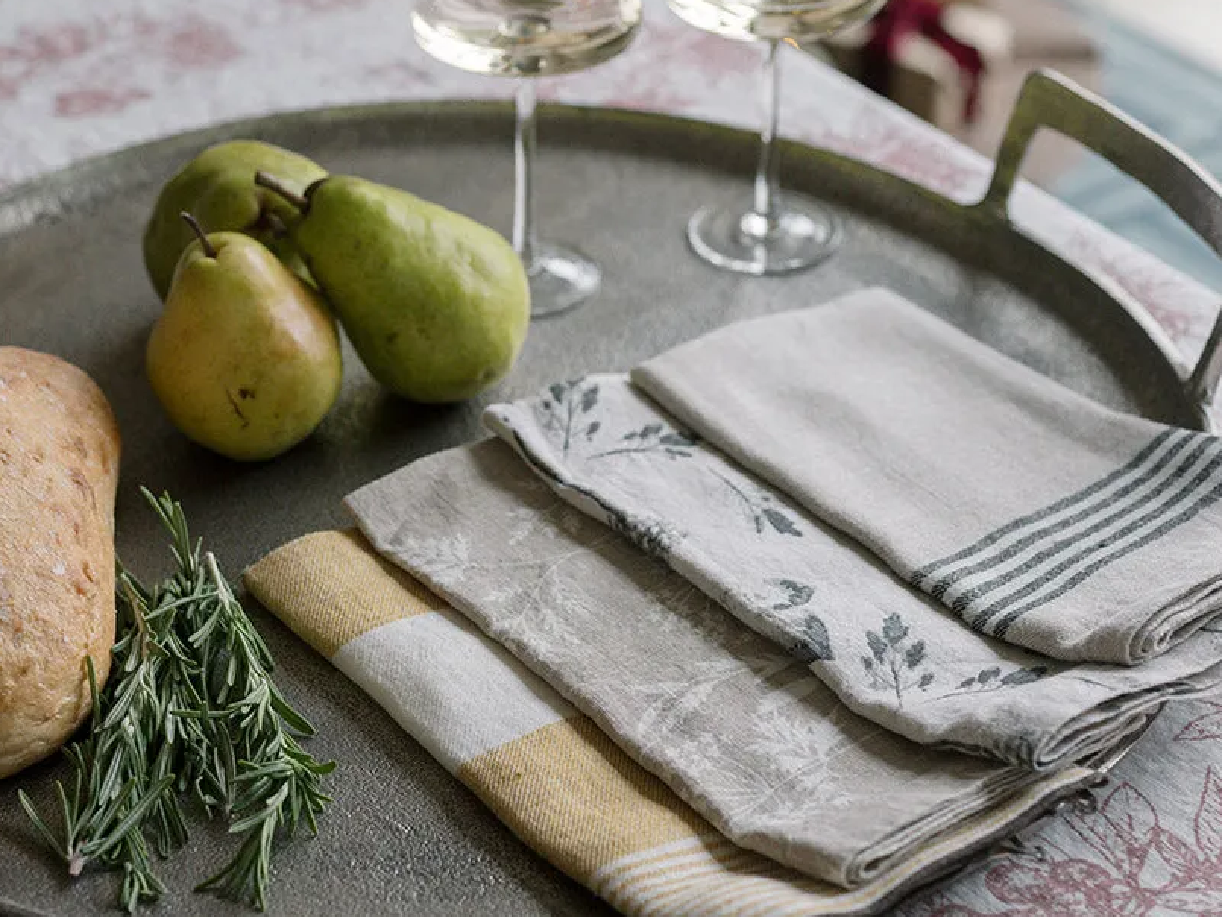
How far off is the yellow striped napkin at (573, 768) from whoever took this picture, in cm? about 91.1 cm
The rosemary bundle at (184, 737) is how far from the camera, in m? about 0.923 m
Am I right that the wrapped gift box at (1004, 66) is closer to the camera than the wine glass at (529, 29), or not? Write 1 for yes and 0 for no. 0
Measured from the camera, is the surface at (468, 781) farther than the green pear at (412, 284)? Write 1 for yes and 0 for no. 0
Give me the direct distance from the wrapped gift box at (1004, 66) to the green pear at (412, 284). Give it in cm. about 95.1 cm
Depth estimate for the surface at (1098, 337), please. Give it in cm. about 110.4 cm
